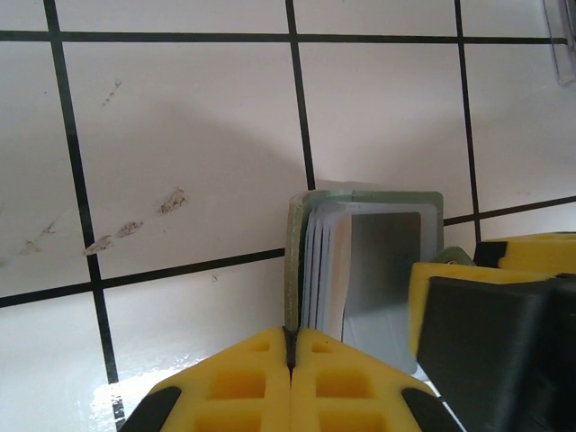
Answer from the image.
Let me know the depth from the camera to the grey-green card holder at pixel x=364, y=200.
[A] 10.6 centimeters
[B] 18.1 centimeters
B
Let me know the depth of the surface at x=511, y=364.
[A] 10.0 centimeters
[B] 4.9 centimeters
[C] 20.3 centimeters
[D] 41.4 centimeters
A
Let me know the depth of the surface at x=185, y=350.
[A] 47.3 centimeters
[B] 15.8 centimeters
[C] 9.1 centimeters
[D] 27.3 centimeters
B
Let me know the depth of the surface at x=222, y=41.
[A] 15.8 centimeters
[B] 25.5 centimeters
A
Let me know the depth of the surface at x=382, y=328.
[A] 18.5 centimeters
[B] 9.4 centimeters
A
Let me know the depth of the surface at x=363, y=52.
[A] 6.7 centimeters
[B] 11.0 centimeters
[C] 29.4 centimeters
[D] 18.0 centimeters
D
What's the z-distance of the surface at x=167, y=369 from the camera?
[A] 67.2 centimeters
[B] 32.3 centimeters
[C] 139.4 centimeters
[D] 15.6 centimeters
D
